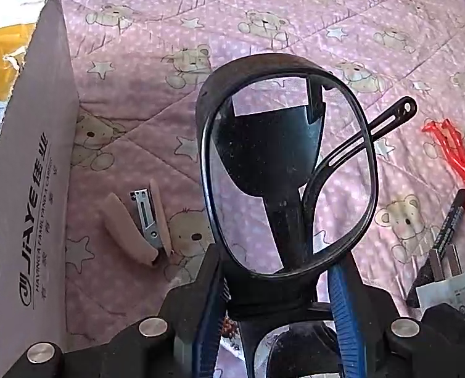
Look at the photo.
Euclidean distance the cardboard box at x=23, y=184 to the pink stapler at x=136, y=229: 90 mm
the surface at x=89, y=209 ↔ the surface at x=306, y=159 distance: 217 mm
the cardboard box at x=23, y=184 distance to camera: 184 mm
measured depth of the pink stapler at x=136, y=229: 254 mm
